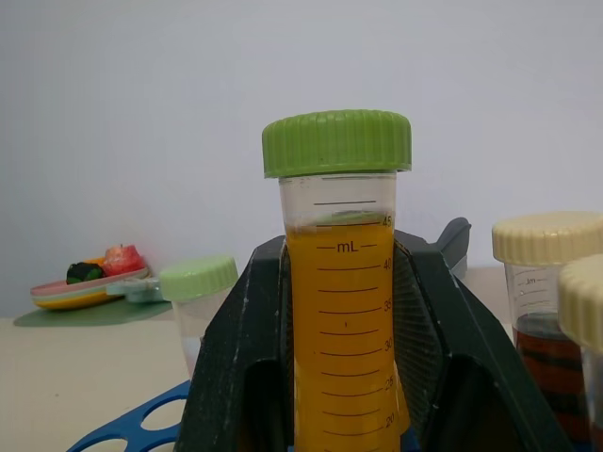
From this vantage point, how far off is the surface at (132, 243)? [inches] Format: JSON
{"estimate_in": 30.2}
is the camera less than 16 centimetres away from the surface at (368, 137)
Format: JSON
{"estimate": true}
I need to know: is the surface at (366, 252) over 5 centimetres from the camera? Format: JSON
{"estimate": true}
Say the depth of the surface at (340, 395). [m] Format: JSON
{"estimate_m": 0.085}
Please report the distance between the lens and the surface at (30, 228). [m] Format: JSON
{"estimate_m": 0.885}
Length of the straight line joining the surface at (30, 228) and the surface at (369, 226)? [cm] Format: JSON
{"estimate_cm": 103.5}
